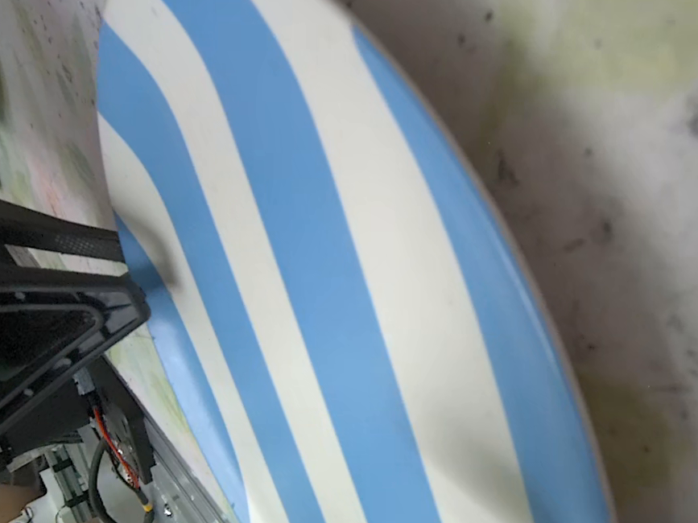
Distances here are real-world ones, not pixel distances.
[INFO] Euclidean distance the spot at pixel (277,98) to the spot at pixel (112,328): 12.5 centimeters
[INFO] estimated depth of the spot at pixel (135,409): 38.2 centimeters
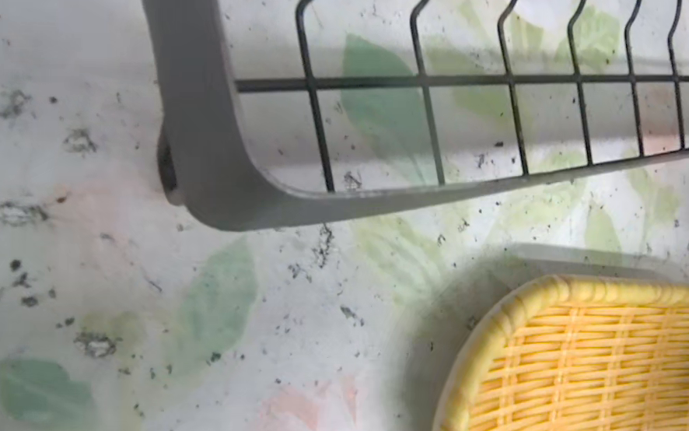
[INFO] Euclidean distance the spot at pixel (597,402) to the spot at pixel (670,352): 4.9 centimeters
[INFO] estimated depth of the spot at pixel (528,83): 20.5 centimeters
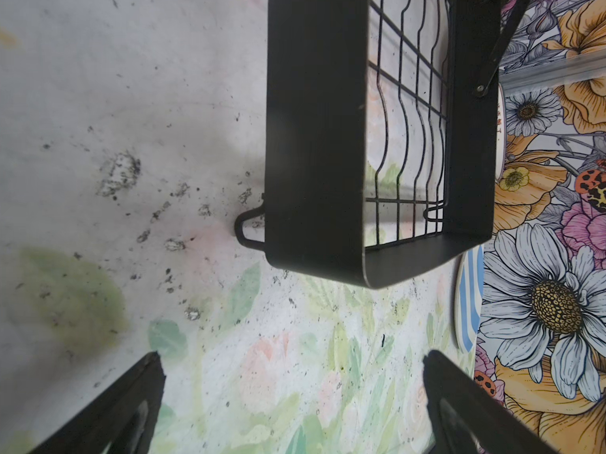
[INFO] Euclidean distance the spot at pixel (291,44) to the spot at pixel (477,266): 60.2 centimeters
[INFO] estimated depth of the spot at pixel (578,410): 56.6 centimeters
